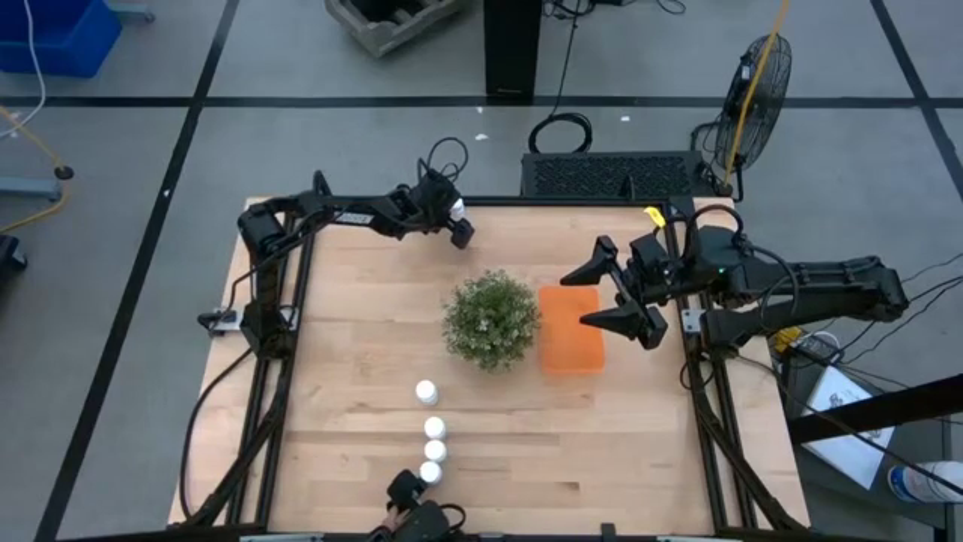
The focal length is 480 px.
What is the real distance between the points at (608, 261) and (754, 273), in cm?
20.8
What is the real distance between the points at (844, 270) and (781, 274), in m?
0.09
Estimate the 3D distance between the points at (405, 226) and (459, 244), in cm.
15.6
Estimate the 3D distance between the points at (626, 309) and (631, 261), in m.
0.08
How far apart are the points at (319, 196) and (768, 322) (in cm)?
80.2
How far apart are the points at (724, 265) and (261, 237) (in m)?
0.65
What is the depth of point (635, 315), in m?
0.62
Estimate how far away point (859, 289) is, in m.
0.67
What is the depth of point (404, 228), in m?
0.94
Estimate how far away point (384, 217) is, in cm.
89.1
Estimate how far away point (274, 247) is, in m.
0.73
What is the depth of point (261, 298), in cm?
84.7
